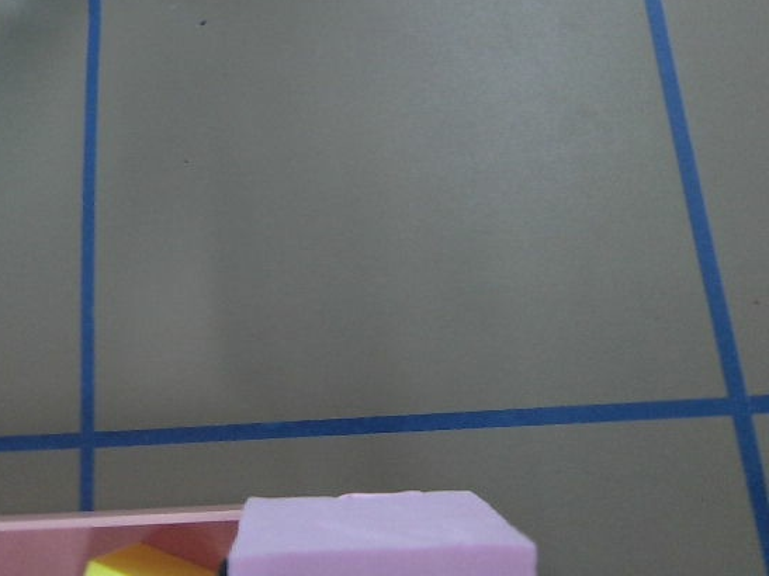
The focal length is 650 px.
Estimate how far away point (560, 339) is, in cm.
37.7
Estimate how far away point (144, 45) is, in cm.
47.5
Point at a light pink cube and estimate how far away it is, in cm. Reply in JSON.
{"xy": [408, 533], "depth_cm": 13.4}
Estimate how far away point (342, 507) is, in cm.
14.8
